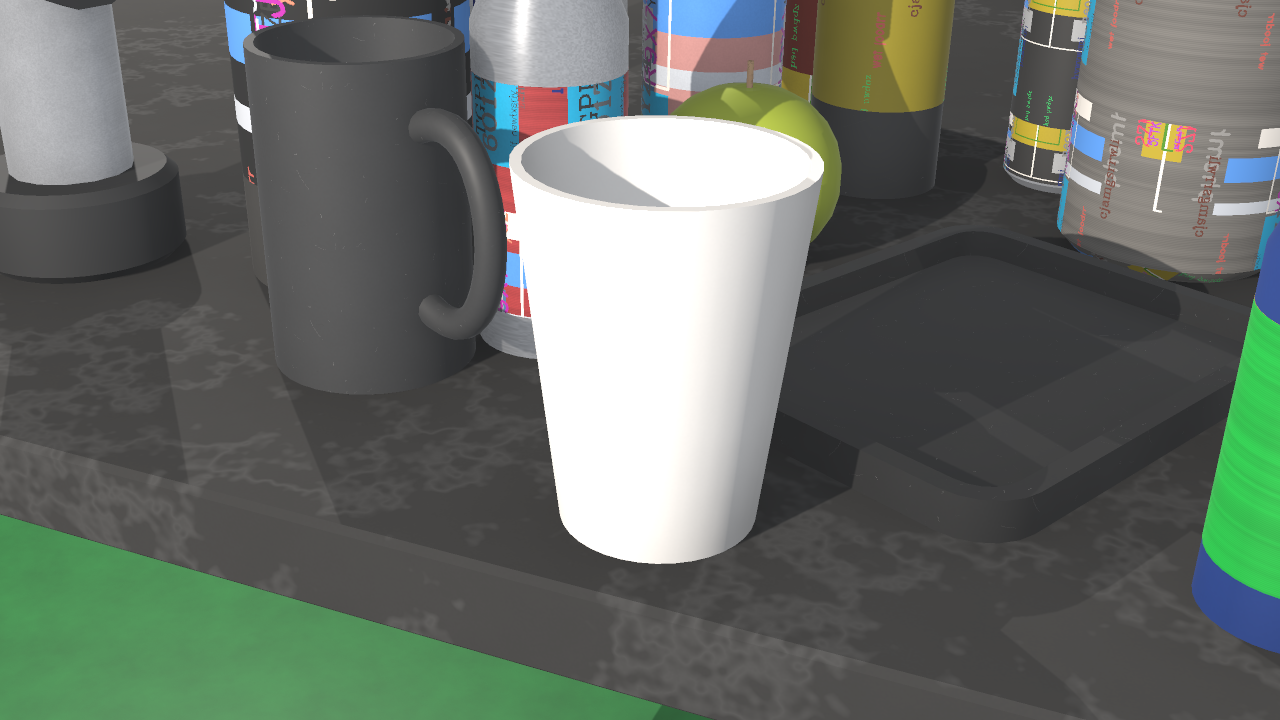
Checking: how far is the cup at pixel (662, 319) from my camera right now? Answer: 33.6 cm
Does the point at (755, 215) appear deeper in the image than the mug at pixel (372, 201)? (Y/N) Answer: N
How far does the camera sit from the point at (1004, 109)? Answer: 78.4 cm
